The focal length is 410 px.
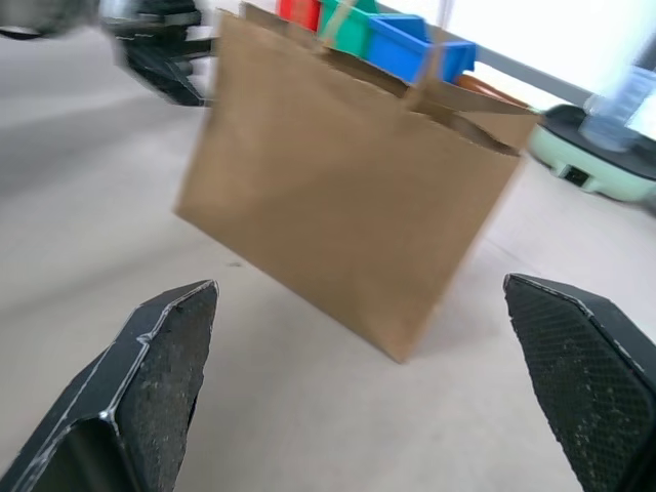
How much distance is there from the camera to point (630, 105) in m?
0.508

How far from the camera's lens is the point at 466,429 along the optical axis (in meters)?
0.210

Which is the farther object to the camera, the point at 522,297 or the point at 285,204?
the point at 285,204

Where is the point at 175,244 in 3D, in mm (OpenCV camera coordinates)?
(-100, -1, 275)

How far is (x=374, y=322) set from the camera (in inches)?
9.74

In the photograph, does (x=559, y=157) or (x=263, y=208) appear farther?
(x=559, y=157)

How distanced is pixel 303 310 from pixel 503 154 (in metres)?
0.145

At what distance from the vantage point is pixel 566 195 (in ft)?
1.456

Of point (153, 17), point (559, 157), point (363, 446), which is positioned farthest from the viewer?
point (559, 157)

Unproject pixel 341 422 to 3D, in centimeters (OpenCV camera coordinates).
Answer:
(1.0, 9.2, 20.8)

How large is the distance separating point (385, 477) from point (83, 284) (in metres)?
0.196

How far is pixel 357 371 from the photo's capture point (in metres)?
0.232

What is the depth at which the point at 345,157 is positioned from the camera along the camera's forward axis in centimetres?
22.1

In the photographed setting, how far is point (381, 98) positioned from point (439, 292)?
0.356 feet

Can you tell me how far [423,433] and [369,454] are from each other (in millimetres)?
32

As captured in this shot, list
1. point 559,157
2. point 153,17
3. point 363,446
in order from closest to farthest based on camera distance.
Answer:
point 363,446 → point 153,17 → point 559,157

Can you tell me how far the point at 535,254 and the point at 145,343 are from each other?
353 mm

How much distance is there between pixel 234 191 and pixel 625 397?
23.9 cm

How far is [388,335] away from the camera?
0.245 metres

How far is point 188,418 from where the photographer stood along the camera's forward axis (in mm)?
80

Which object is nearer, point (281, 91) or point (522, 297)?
point (522, 297)

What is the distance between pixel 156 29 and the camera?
1.000ft

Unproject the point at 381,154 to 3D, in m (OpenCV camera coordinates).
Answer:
(0.031, -0.048, 0.211)
